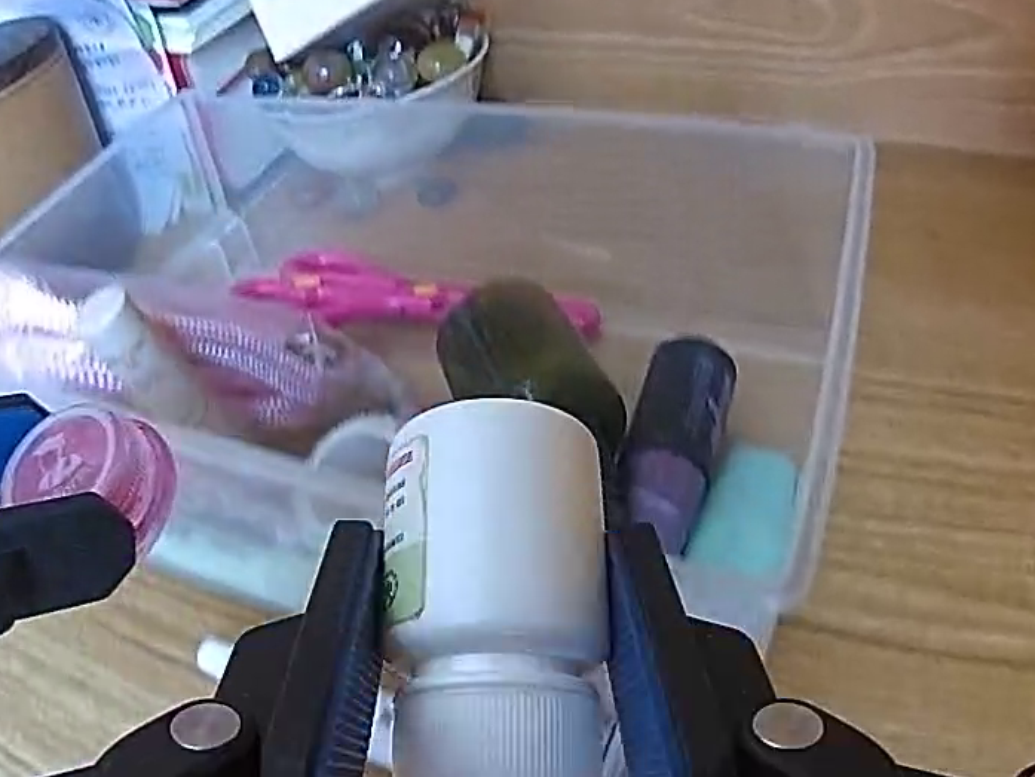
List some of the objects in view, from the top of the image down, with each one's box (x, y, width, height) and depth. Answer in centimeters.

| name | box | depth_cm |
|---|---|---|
| pink scissors | [233, 250, 368, 90] | 32.8 |
| dark green bottle | [437, 279, 191, 198] | 24.9 |
| dark purple bottle | [622, 337, 115, 217] | 23.6 |

